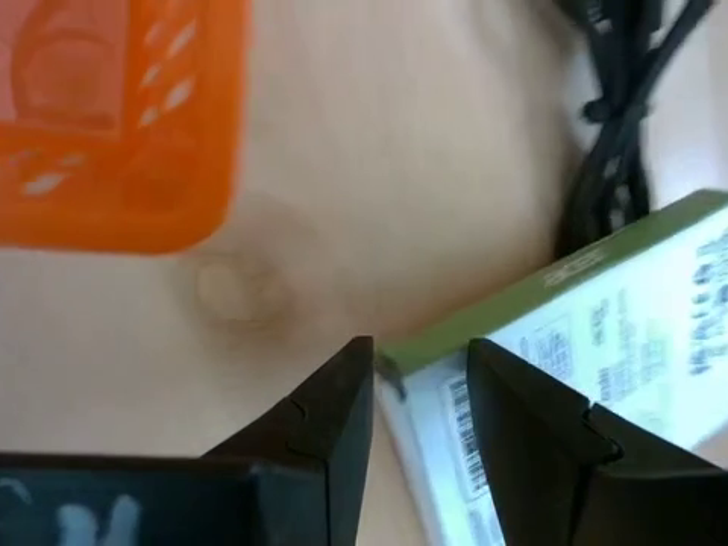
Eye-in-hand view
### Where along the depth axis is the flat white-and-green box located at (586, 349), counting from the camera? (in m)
0.122 meters

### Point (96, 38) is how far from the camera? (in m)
0.092 meters

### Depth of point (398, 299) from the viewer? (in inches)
5.1 inches

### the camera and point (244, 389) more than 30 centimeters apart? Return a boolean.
False

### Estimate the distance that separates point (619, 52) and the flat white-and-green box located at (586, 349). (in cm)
7.8 centimeters

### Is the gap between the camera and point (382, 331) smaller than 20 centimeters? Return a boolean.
True

